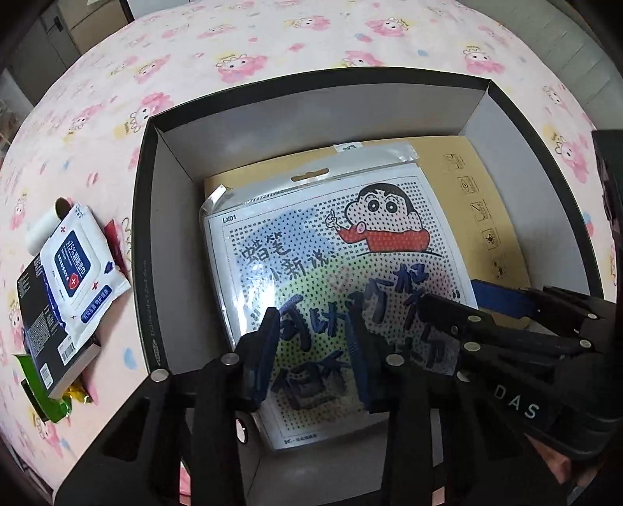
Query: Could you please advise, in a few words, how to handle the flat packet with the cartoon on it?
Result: Grip its edge gently, without bending it.
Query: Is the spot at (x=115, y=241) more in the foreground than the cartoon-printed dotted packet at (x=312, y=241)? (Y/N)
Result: N.
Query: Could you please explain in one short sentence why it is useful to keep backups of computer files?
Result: Backups let you recover your files if the originals are lost or damaged.
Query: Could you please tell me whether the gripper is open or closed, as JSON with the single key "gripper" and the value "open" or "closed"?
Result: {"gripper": "open"}
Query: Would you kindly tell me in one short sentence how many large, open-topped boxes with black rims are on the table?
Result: There is one large, open-topped box with a black rim.
